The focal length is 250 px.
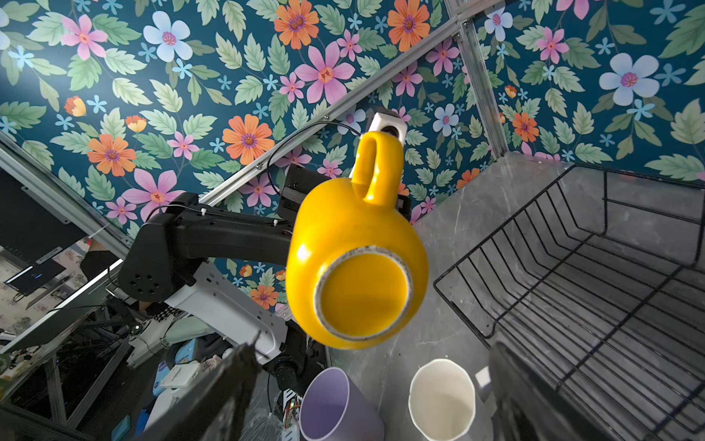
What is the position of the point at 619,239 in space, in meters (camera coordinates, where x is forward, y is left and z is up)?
(0.402, -0.460, -0.031)

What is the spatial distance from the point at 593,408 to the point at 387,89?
0.713m

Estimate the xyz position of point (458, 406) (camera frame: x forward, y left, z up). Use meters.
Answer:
(0.361, -0.153, -0.252)

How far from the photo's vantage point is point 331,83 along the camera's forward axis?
0.654 metres

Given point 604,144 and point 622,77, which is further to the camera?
point 604,144

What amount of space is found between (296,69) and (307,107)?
0.087m

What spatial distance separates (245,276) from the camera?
790mm

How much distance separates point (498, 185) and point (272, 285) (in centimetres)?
73.1

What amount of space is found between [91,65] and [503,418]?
2.752ft

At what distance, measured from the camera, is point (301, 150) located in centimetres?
69.8

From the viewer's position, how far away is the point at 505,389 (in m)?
0.079

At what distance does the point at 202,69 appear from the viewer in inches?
23.21

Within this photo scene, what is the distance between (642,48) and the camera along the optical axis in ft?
1.196

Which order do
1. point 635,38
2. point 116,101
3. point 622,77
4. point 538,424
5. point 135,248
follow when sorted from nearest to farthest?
point 538,424
point 135,248
point 635,38
point 622,77
point 116,101

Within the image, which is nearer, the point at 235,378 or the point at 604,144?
the point at 235,378

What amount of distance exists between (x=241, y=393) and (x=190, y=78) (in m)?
0.702

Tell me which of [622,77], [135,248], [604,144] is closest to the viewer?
[135,248]

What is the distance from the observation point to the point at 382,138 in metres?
0.140

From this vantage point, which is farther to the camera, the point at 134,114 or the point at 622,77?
the point at 134,114

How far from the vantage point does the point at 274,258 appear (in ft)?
1.168

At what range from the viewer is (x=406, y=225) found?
140 mm

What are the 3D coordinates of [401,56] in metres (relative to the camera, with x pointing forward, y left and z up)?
(0.640, -0.130, 0.404)

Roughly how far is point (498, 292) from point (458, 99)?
55.0 cm
